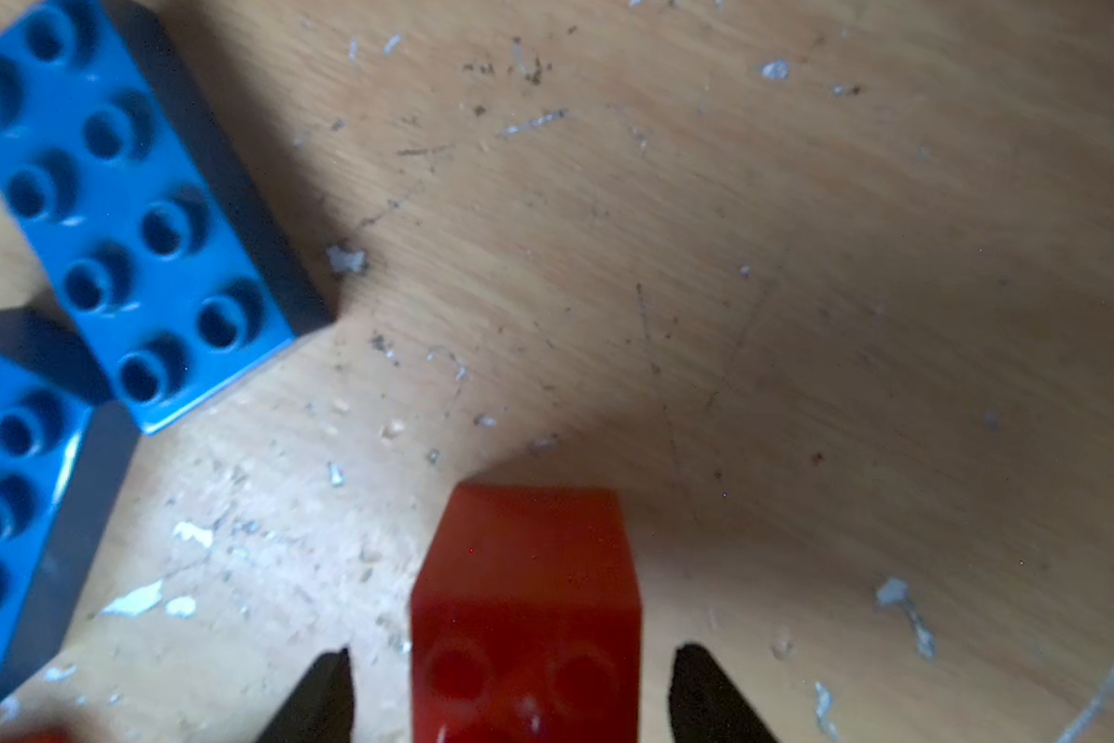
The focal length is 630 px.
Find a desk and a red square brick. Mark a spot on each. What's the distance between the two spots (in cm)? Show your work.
Desk: pixel (945, 159), depth ≈ 10.6 cm
Red square brick: pixel (523, 643), depth ≈ 8.1 cm
Gap in the image plane ≈ 9.7 cm
Depth gap = 10.6 - 8.1 = 2.5 cm
Straight-line distance = √(gap in the image plane² + depth gap²) = √(9.7² + 2.5²) = 10.0 cm
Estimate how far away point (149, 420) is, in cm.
10.5
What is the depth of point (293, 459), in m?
0.124
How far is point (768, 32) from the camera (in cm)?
10.7
